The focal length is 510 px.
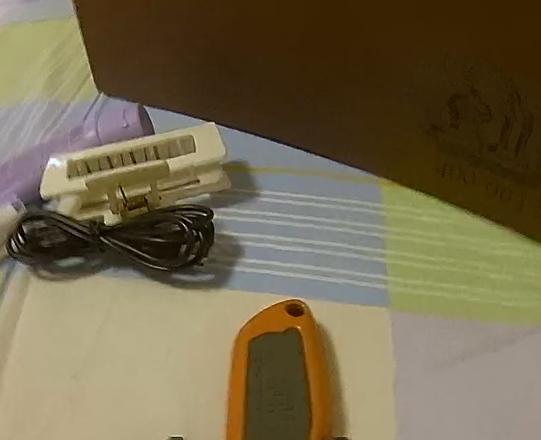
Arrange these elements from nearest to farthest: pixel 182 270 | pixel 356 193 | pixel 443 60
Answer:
pixel 443 60
pixel 182 270
pixel 356 193

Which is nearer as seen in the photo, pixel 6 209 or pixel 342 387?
pixel 342 387

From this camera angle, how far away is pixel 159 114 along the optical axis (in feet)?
0.986

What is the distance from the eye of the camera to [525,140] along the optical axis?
7.68 inches

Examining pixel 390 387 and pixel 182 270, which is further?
pixel 182 270

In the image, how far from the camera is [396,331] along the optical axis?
19.3 cm

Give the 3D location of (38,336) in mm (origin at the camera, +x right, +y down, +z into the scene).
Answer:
(-97, 45, 194)

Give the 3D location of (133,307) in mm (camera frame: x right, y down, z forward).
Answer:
(-56, 35, 203)

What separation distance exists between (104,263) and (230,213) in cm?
6.2

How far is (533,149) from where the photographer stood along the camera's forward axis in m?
0.196

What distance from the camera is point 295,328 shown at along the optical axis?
16.0 cm

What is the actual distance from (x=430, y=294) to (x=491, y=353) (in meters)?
0.036

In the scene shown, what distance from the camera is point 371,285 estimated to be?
0.684 feet

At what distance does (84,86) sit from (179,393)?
24.6 cm

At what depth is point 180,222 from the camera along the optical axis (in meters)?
0.209

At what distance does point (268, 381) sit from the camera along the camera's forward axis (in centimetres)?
14.1

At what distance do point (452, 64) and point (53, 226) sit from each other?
18.2cm

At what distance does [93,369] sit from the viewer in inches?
7.22

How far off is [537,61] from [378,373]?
13.4 centimetres

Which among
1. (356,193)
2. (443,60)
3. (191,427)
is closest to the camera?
(191,427)

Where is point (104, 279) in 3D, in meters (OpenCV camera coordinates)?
(-0.072, 0.024, 0.214)

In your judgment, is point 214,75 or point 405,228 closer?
point 405,228

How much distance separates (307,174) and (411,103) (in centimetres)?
6.6
